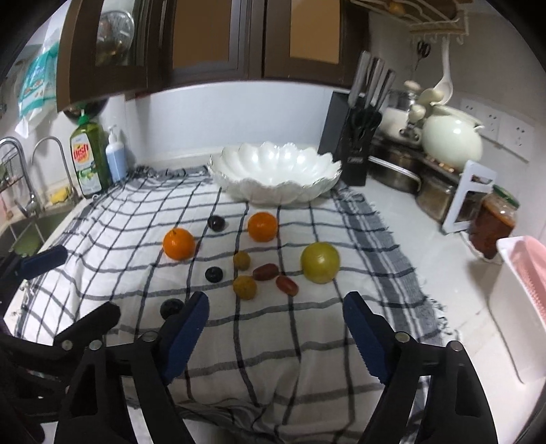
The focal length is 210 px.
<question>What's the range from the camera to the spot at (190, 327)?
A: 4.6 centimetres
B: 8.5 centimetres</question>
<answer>B</answer>
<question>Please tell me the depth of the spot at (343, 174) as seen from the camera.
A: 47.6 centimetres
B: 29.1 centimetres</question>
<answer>A</answer>
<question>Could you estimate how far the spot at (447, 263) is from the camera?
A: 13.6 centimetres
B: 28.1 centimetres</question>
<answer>B</answer>
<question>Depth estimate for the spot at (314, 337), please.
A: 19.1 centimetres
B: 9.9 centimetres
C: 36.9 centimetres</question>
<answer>A</answer>
